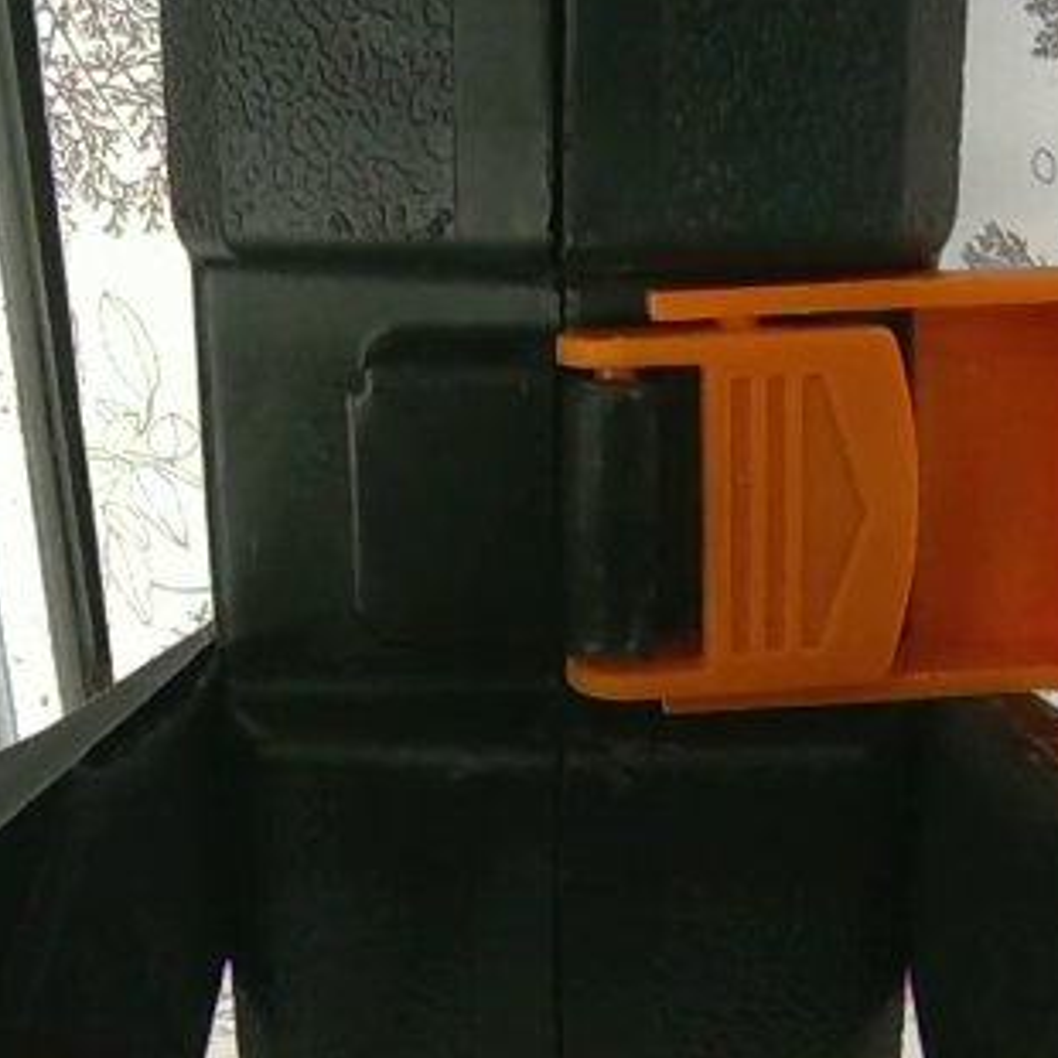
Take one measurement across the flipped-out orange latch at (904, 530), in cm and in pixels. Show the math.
Actual size ≈ 3.5 cm
Endpoints: (894, 282), (912, 698)
Size in pixels = √((912 - 894)² + (698 - 282)²) = 416 px
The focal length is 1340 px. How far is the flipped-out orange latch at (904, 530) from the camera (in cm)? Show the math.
Depth = focal length · actual size / size in pixels = 1340 · 3.5 / 416 = 11.3 cm
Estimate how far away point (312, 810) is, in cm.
11.5
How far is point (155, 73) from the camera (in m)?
0.239
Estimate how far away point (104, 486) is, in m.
0.255
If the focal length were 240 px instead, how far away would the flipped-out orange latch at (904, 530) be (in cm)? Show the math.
Depth = focal length · actual size / size in pixels = 240 · 3.5 / 416 = 2.0 cm
